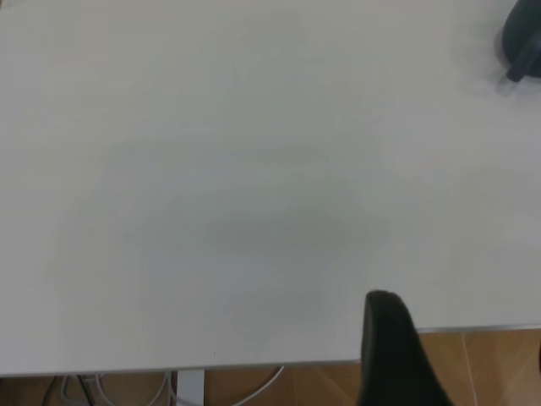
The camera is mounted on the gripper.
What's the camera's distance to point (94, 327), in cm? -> 45.3cm
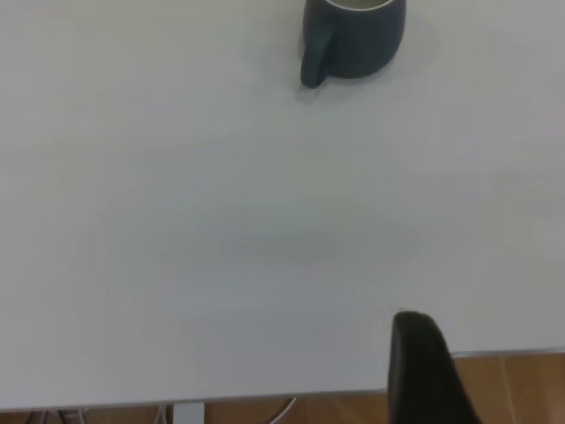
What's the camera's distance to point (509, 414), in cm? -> 122.5cm
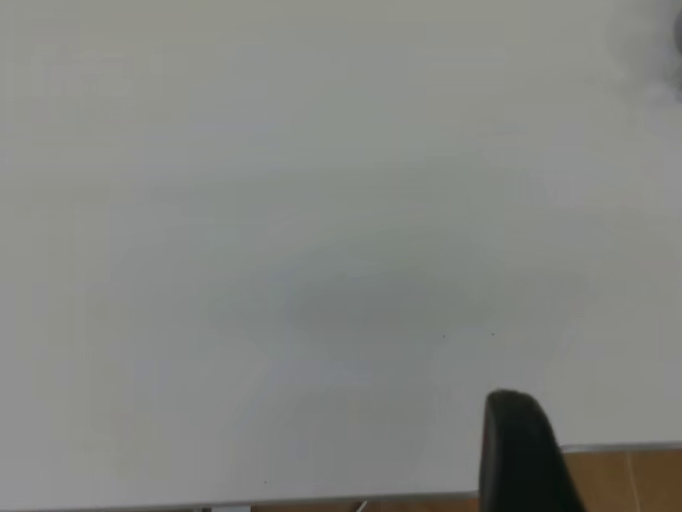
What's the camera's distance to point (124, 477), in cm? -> 44.5cm
